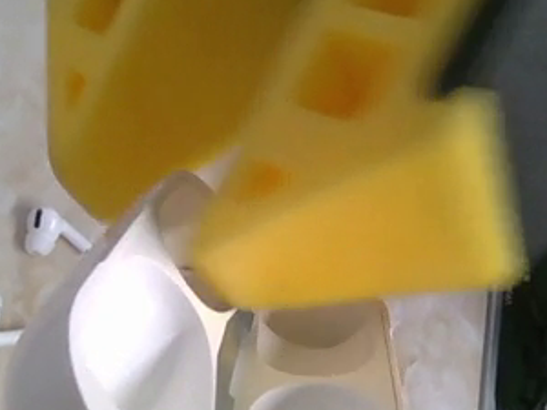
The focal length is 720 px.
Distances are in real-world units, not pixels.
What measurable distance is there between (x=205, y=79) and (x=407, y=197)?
2.11 inches

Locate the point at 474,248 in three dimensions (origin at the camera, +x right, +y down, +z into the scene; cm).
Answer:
(2.3, 0.5, 8.1)

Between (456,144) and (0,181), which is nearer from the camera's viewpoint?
(456,144)

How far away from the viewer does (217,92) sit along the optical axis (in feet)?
0.396

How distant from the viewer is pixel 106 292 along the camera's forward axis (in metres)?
0.066

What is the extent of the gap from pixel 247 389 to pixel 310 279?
1.5cm

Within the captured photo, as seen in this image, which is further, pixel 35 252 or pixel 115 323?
pixel 35 252

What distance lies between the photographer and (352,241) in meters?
0.080

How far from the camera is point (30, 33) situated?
1.212ft

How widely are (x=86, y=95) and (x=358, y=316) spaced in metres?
0.050

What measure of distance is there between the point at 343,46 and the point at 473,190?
0.022 metres

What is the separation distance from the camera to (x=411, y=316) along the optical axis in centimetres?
45.1

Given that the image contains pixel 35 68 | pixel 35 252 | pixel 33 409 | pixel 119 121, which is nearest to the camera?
pixel 33 409

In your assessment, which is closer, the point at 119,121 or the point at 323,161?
the point at 323,161

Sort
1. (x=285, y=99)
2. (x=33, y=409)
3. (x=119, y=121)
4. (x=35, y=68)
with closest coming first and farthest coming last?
(x=33, y=409), (x=285, y=99), (x=119, y=121), (x=35, y=68)

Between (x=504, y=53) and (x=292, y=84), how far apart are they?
24 mm

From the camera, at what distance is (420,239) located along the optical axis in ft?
0.261

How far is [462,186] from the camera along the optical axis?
0.073 meters

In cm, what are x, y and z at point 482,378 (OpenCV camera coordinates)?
(13.8, 11.5, 46.8)

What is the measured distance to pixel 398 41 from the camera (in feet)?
0.246

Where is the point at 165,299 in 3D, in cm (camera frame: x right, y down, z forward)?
(-1.1, 1.0, 7.7)

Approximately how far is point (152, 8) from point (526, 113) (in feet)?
0.188

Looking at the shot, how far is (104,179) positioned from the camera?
0.359ft
